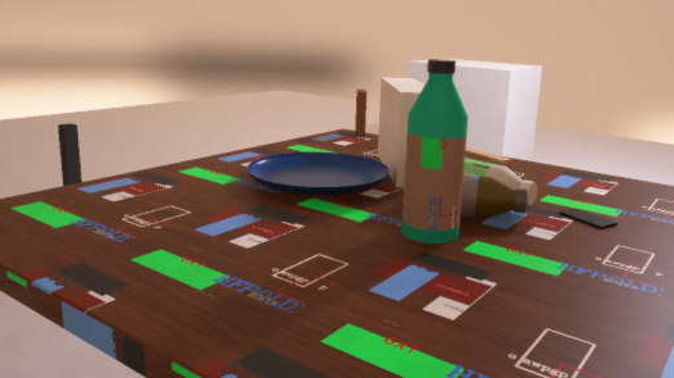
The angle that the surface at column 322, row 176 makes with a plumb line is 90 deg.
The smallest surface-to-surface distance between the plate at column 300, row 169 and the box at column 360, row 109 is 24.7 cm.
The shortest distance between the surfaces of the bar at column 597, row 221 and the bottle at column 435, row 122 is 16.5 cm.
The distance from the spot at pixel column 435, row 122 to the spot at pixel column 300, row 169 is 34.9 cm.
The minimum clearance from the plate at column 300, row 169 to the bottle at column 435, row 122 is 11.3 cm.
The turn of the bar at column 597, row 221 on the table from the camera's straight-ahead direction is 30 deg.
